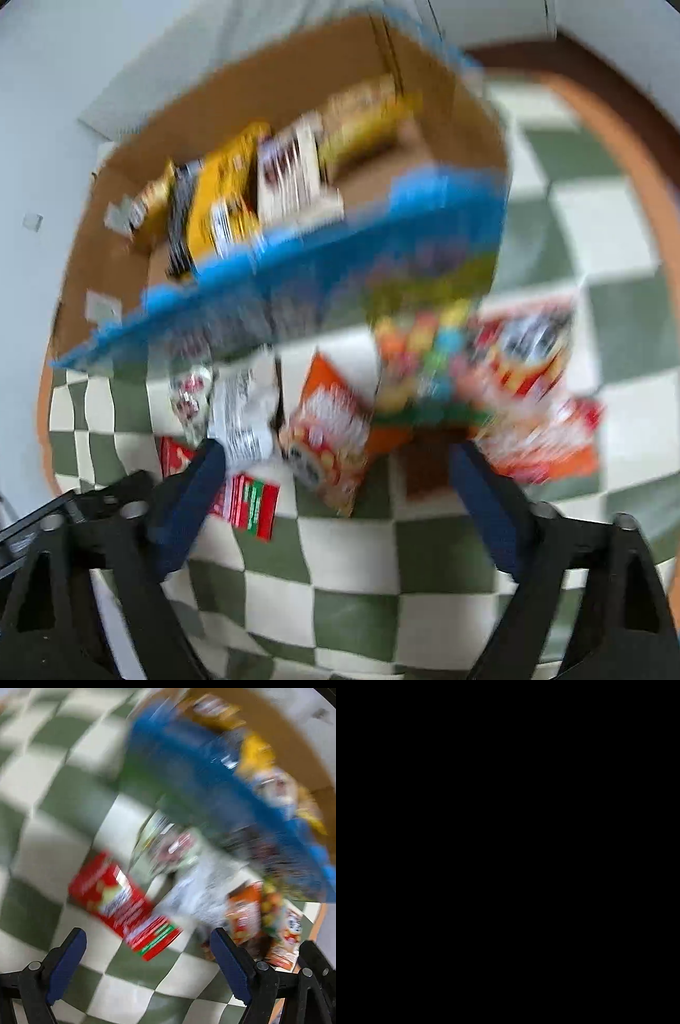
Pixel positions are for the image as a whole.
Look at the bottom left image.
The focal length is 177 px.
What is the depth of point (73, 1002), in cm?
18.4
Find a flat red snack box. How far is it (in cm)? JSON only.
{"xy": [123, 909], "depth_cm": 18.6}
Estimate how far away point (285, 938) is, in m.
0.210
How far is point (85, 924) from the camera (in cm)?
18.6
